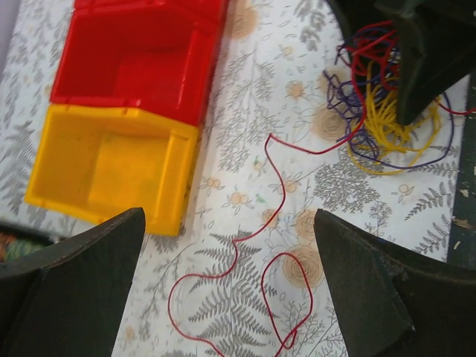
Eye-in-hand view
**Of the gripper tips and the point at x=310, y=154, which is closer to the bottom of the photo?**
The gripper tips are closer to the bottom edge than the point at x=310, y=154.

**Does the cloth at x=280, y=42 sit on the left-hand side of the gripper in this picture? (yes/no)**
No

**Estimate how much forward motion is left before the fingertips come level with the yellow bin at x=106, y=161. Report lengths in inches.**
I'd say 7.5 inches.

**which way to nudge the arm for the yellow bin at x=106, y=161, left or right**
That's left.

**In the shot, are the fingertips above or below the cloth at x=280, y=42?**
The fingertips appear below the cloth at x=280, y=42 in the shot.

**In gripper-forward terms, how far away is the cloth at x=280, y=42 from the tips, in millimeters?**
Estimated 248 millimeters.

